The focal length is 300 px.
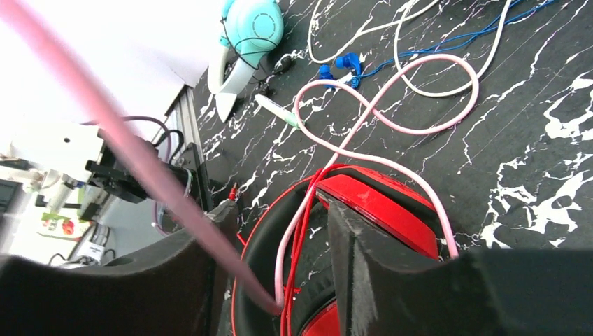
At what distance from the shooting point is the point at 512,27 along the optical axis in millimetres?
219

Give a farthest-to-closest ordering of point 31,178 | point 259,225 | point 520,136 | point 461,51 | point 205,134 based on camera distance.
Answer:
1. point 31,178
2. point 205,134
3. point 259,225
4. point 461,51
5. point 520,136

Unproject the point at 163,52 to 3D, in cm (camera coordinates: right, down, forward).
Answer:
(-28.2, -25.0, 63.8)

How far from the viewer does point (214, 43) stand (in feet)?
2.156

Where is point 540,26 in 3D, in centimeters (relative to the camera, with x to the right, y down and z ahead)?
(16.7, -9.9, 20.6)

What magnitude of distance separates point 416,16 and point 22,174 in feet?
4.857

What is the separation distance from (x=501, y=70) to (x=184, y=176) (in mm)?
431

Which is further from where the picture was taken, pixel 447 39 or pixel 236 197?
pixel 236 197

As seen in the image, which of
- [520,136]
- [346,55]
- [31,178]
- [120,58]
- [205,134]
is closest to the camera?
[520,136]

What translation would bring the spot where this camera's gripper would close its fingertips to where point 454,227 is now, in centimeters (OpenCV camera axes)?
(11.3, 2.0, 5.2)

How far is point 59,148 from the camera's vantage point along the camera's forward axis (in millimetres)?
369

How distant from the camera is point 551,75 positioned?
0.191 meters

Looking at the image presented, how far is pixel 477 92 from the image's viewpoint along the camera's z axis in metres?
0.219

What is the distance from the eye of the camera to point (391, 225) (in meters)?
0.152

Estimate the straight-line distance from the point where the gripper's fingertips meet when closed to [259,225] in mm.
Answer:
143

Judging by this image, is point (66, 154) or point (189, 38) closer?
point (66, 154)

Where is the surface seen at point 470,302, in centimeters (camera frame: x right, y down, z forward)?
(1.8, 1.4, 3.1)

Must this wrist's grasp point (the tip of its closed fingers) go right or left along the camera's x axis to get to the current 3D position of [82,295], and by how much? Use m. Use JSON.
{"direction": "left", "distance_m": 0.017}

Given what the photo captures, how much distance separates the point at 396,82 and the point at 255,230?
18.9 cm

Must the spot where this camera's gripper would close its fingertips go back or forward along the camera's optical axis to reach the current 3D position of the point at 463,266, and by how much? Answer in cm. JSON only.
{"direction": "back", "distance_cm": 11.6}

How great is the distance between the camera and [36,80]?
598 mm

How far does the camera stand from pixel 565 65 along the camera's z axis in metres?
0.188

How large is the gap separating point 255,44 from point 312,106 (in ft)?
0.483

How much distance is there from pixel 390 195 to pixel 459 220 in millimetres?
69

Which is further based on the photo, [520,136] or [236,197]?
[236,197]

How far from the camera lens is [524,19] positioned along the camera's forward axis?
0.705 feet

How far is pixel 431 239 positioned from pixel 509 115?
107 millimetres
